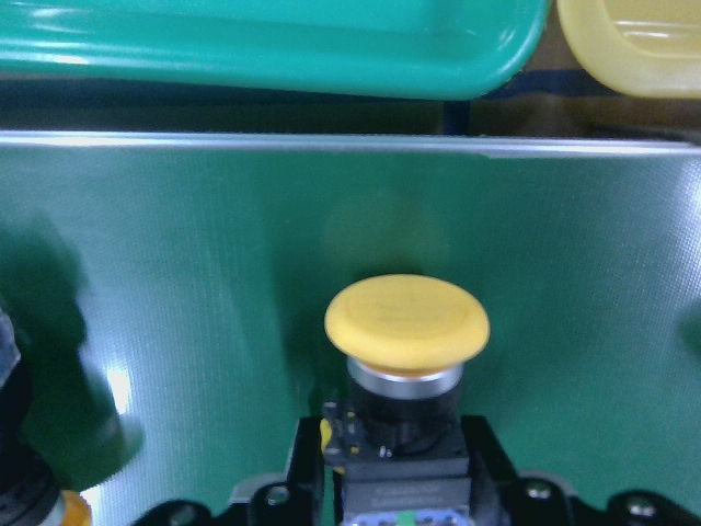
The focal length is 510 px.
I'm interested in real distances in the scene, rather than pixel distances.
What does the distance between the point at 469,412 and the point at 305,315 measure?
0.06 m

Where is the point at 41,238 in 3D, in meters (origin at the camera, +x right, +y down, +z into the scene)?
(-0.078, -0.006, 0.127)

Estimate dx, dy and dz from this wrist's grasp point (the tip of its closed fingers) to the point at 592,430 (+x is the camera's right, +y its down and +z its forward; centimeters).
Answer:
(6.4, -0.5, 0.1)

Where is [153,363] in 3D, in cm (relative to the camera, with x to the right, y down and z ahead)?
(-5.5, 2.8, 14.2)

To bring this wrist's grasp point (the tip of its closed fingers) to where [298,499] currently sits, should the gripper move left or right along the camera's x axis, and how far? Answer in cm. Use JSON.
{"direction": "left", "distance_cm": 2.3}

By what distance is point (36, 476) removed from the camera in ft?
0.46

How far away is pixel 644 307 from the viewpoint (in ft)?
0.49

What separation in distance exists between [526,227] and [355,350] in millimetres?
58

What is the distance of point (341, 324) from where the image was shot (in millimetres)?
119

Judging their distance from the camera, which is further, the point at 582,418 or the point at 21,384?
the point at 582,418

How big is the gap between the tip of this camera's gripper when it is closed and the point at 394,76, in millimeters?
117

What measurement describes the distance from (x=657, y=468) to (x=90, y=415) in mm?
180

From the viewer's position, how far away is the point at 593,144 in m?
0.13

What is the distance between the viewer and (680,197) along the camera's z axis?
0.452ft

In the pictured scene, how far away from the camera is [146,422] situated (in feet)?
0.48

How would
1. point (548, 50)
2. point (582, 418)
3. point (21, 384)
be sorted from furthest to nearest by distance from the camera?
point (548, 50), point (582, 418), point (21, 384)

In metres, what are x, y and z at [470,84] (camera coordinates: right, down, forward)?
(0.038, -0.058, 0.164)

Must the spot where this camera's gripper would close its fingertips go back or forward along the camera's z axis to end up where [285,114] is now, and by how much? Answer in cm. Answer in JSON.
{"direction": "forward", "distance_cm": 2.6}

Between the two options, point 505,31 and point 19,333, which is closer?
point 19,333

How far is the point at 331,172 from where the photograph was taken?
0.419 feet

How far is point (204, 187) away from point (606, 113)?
0.15 metres

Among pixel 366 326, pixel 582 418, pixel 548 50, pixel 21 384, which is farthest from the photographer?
pixel 548 50

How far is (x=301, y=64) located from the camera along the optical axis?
0.16 metres

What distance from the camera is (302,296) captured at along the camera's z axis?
0.14m

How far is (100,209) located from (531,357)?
0.12 m

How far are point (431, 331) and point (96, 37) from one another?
13.4cm
